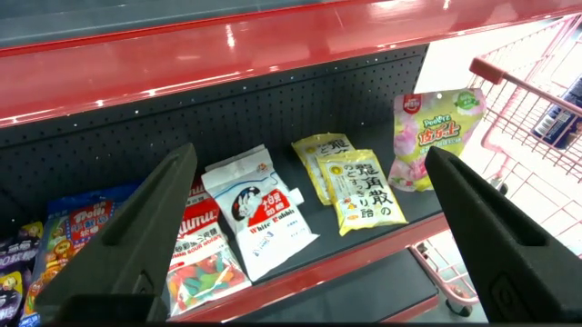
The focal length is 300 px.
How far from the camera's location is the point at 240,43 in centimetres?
19.4

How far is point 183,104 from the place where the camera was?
21.23 inches

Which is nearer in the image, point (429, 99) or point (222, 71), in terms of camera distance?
point (222, 71)

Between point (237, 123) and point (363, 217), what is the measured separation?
12.08 inches

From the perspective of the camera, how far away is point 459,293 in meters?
0.875

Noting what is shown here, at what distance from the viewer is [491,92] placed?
0.588 m

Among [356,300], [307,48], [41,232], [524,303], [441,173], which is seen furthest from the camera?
[356,300]

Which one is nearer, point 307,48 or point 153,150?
point 307,48

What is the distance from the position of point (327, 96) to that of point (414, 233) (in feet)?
1.091

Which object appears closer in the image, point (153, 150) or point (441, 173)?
point (441, 173)

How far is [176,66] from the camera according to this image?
0.186 meters

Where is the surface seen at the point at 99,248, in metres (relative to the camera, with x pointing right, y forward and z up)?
(-0.050, 0.077, -0.021)

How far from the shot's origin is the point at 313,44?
20.9 centimetres

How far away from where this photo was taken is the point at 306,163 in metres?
0.647

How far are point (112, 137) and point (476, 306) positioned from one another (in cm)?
112.2

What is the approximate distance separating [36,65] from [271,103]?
461mm

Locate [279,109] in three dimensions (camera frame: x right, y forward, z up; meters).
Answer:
(-0.024, 0.626, 0.125)

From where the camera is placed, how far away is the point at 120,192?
1.864ft

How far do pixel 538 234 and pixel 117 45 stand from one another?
21.3cm

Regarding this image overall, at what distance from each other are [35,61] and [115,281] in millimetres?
162

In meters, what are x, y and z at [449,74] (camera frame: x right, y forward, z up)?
(0.406, 0.761, 0.243)

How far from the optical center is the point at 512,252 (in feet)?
0.260

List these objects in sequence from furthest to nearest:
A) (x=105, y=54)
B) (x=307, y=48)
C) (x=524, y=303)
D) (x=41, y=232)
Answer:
1. (x=41, y=232)
2. (x=307, y=48)
3. (x=105, y=54)
4. (x=524, y=303)
